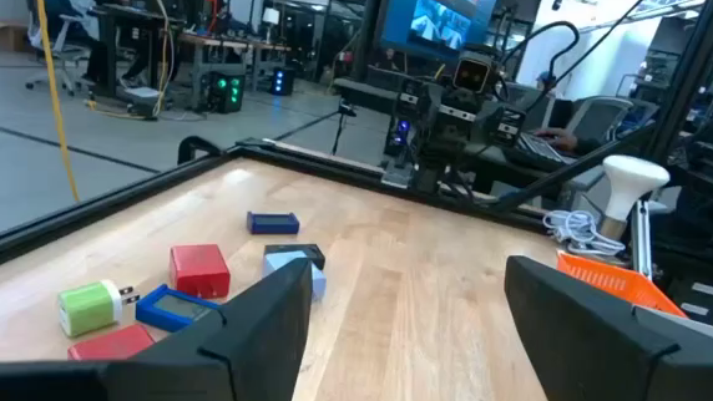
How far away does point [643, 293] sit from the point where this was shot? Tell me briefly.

Depth: 18.9 inches.

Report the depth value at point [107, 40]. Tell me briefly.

143.7 inches.

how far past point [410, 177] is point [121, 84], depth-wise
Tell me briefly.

Close to 120.5 inches.

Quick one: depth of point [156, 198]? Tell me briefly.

21.7 inches or so.

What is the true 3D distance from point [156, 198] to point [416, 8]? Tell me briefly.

About 36.6 inches.

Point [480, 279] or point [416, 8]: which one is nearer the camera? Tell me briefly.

point [480, 279]

